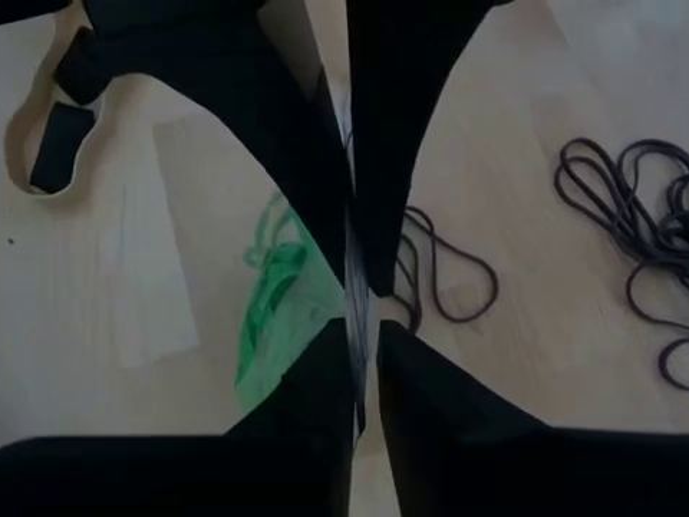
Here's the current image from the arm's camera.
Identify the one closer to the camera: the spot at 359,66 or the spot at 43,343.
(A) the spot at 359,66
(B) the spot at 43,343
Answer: (A)
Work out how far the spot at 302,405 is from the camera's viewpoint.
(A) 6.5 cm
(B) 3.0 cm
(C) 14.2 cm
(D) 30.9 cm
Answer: (A)
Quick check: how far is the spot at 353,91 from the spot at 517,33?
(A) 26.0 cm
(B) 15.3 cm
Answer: (A)
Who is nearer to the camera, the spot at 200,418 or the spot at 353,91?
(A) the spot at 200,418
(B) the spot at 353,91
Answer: (B)
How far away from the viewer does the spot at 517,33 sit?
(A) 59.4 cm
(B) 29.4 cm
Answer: (B)
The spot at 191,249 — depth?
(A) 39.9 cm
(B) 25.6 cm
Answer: (B)
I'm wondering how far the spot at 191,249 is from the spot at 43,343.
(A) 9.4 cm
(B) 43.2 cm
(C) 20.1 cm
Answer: (A)
